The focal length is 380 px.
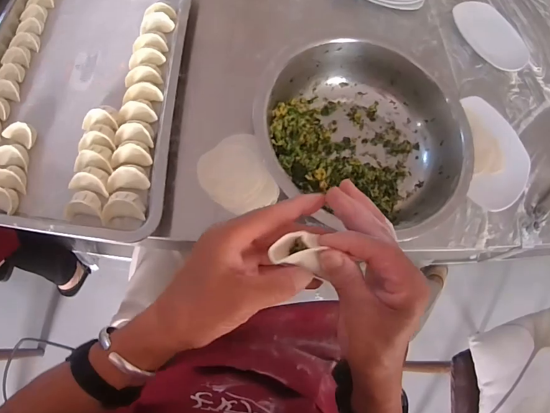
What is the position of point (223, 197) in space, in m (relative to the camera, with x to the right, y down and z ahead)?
(-0.065, -0.011, 0.477)

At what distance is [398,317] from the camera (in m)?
0.25

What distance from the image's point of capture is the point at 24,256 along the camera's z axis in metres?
0.84

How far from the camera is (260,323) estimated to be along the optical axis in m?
0.60

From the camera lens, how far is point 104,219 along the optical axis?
0.43m

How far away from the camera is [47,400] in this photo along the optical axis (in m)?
0.24

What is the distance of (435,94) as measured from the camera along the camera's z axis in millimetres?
496

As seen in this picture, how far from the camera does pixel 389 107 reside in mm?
545

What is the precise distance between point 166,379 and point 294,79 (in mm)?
412

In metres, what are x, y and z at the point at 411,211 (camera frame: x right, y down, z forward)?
(0.176, 0.010, 0.469)

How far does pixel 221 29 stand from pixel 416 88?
327 mm

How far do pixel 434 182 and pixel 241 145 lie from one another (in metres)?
0.26

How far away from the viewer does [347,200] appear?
28.2cm

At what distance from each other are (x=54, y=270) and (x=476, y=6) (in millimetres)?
1218

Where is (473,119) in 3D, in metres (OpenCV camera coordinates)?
(0.330, -0.132, 0.555)

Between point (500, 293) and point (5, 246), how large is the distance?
145.3cm

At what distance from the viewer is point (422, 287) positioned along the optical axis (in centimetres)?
25.7

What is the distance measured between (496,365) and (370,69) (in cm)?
58.3
